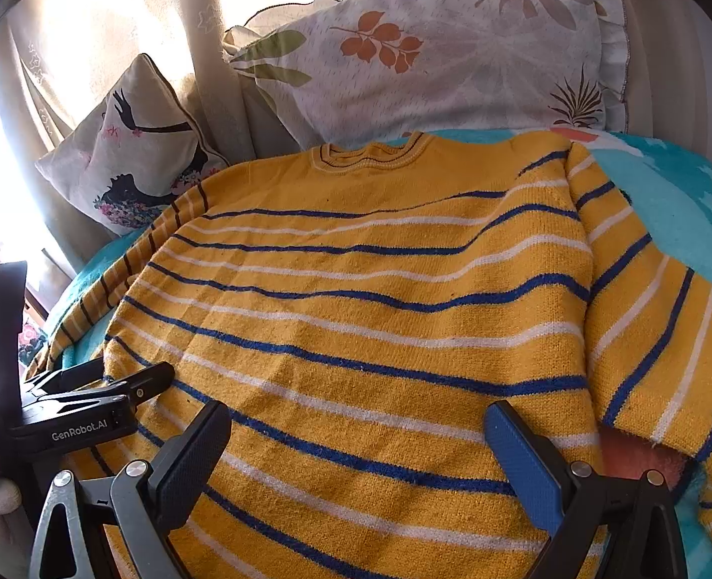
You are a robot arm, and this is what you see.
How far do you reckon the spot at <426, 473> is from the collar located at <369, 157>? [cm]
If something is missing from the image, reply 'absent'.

27.8

